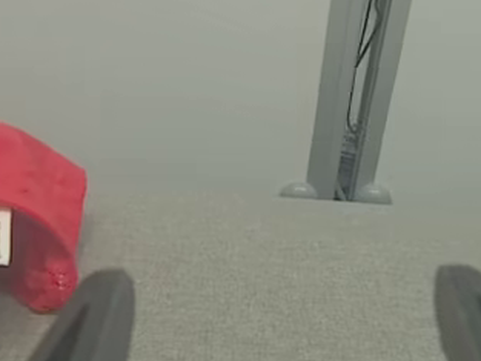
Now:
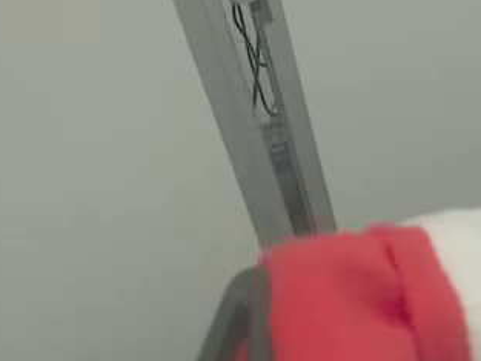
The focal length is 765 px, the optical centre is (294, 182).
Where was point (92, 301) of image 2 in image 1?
[167, 126]
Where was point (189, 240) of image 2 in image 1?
[264, 112]
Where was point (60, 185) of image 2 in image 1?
[193, 14]
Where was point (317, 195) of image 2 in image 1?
[378, 128]
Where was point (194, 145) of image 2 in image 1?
[305, 32]
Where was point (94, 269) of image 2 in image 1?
[182, 99]
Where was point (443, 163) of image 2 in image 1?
out of view
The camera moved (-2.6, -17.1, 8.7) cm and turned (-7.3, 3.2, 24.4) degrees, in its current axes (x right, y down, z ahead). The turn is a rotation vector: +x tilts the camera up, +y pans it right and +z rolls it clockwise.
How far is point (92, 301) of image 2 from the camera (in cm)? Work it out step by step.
Match in image 1: (167, 126)
Lens distortion: small
Corrected for the turn = (167, 126) rotated by (7.3, -3.2, -24.4) degrees = (89, 97)
Parallax in y = 97 - 301 = -204 px
Pixels from centre = 97 - 182 = -85 px
Depth = (focal length * move down - pixels from centre * move ahead) / parallax = (765 * (-17.1) - (-85) * 8.7) / (-204) = (-13081.5 - (-739.5)) / (-204) = -12342 / (-204) = 60.5 cm
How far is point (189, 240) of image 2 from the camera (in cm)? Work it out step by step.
Match in image 1: (264, 112)
Lens distortion: small
Corrected for the turn = (264, 112) rotated by (7.3, -3.2, -24.4) degrees = (174, 43)
Parallax in y = 43 - 240 = -197 px
Pixels from centre = 43 - 182 = -139 px
Depth = (focal length * move down - pixels from centre * move ahead) / parallax = (765 * (-17.1) - (-139) * 8.7) / (-197) = (-13081.5 - (-1209.3)) / (-197) = -11872.2 / (-197) = 60.3 cm
